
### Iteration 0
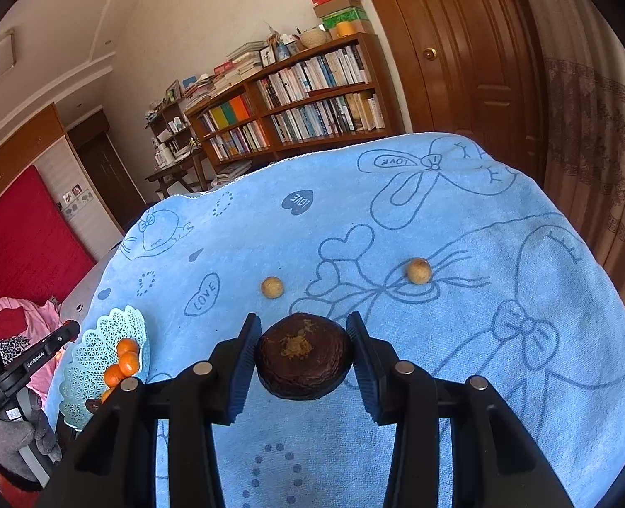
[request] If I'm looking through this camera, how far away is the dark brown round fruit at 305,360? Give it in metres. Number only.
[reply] 0.09
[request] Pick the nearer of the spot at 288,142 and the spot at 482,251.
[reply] spot at 482,251

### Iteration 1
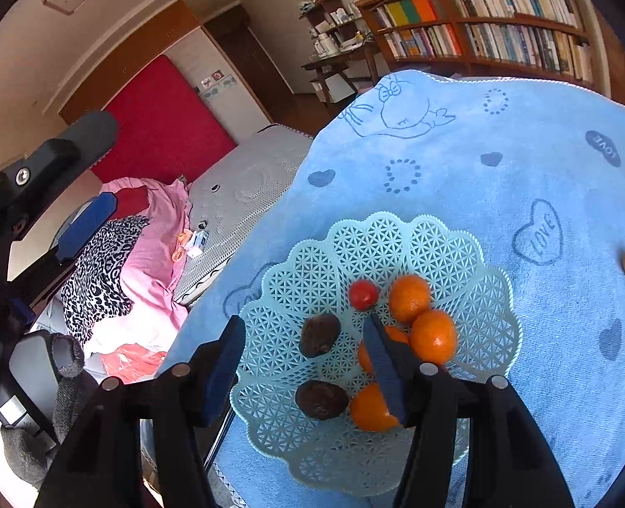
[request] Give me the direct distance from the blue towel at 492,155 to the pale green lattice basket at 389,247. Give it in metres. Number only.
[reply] 0.20
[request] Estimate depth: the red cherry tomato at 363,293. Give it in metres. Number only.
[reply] 0.22
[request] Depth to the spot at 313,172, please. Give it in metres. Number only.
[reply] 0.33
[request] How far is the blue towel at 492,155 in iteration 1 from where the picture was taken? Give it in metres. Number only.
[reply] 0.25
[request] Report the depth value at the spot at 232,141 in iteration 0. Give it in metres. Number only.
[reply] 1.86
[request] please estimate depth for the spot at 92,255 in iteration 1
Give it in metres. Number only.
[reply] 1.06
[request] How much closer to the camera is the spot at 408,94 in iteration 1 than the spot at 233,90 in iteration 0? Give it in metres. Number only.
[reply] 1.07
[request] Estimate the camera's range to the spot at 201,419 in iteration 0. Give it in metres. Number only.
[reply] 0.05
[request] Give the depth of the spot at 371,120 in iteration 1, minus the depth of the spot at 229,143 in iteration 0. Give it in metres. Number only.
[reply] -1.54
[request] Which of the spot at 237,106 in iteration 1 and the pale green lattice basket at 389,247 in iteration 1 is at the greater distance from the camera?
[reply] spot at 237,106 in iteration 1
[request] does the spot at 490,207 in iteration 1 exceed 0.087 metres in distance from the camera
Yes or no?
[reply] Yes
